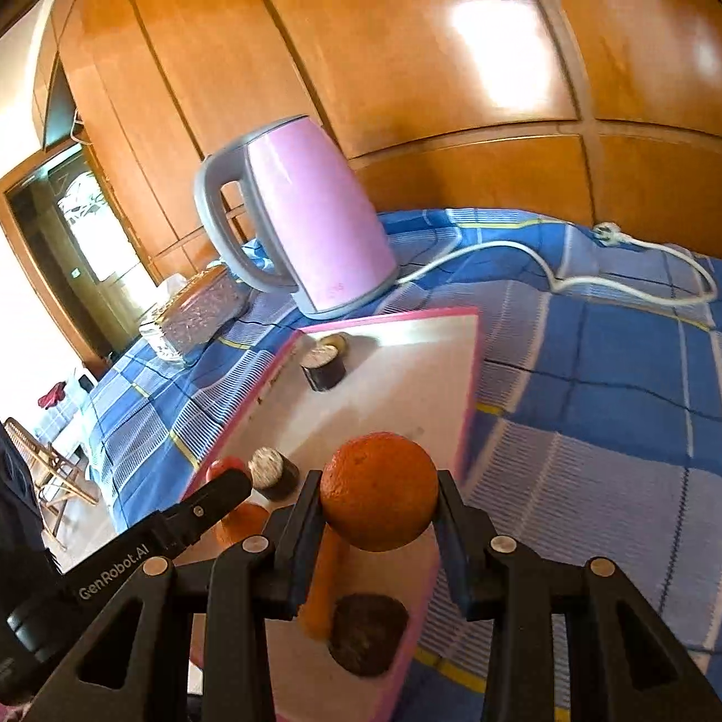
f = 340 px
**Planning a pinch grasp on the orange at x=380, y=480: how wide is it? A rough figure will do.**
about 0.04 m

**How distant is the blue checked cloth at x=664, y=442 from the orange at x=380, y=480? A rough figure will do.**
about 0.19 m

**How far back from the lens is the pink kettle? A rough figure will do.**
about 0.33 m

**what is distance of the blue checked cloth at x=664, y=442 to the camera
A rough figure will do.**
about 0.16 m

